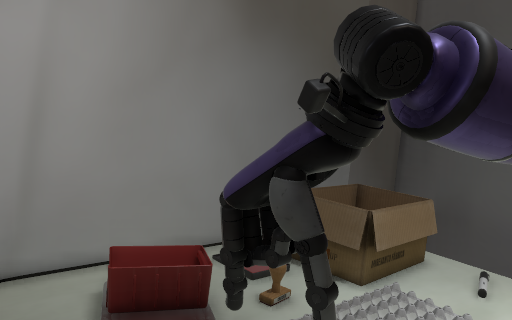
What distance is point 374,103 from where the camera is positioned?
17.93 inches

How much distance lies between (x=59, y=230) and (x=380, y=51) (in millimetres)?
682

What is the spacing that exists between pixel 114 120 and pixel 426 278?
76.2 centimetres

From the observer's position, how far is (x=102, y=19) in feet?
2.66

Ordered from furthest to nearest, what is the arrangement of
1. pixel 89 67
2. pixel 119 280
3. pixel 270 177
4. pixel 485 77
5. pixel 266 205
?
pixel 89 67
pixel 119 280
pixel 266 205
pixel 270 177
pixel 485 77

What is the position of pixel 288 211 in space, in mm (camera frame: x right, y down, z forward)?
(37, 58, 484)

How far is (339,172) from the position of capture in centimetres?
135.4

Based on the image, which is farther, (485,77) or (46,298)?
(46,298)

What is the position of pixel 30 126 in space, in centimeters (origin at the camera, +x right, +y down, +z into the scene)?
(-39.5, -5.9, 75.0)

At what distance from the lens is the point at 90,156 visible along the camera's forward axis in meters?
0.83

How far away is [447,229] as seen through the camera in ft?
4.88

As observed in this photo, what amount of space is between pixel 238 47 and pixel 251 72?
0.07m

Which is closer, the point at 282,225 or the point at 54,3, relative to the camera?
the point at 282,225

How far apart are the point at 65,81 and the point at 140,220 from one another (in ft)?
1.06

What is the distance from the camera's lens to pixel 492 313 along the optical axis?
81.4 centimetres

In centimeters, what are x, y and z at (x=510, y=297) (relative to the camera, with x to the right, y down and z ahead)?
(53.5, 28.9, 90.0)

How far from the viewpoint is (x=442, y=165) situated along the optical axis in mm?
1499

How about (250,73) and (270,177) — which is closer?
(270,177)

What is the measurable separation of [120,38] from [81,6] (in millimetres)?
88

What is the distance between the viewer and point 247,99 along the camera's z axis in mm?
1068

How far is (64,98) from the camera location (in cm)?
78.8

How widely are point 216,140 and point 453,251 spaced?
3.160 ft

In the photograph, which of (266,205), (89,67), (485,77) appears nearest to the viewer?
(485,77)
